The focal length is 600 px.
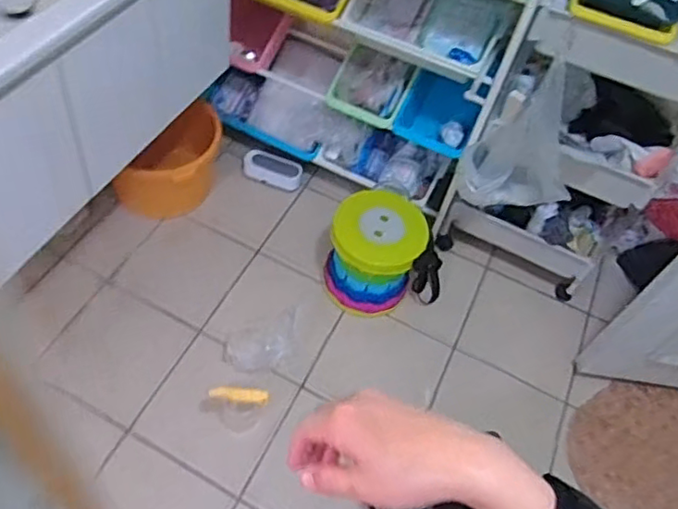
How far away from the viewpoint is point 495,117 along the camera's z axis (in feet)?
4.893

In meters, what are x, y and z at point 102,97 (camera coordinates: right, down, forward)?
(-0.472, -0.312, 1.151)

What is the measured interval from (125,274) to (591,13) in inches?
51.75

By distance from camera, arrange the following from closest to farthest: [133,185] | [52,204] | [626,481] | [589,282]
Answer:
[52,204] < [626,481] < [133,185] < [589,282]

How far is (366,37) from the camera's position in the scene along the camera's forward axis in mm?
1565

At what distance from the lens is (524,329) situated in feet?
5.698

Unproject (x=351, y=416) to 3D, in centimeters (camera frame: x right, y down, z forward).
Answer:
(0.7, 10.3, 39.5)

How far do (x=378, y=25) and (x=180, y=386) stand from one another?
1048 mm

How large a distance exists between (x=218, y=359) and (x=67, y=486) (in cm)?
44.0

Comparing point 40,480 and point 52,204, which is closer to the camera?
point 52,204

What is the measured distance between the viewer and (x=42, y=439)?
1318mm

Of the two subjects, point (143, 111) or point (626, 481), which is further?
point (626, 481)

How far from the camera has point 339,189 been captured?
194.5 centimetres

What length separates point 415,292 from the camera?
68.52 inches

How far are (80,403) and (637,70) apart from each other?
4.778 feet

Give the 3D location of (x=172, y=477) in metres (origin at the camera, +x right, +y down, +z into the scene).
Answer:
(-0.382, 0.508, 1.379)

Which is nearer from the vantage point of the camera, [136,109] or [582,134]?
[136,109]

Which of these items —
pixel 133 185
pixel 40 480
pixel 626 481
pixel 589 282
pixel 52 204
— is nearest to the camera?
pixel 52 204

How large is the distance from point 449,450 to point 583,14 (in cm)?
119.1

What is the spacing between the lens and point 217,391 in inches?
54.79

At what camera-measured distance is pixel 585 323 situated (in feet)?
5.967

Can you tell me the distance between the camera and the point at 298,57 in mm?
1849

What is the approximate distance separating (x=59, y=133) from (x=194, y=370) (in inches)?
27.79
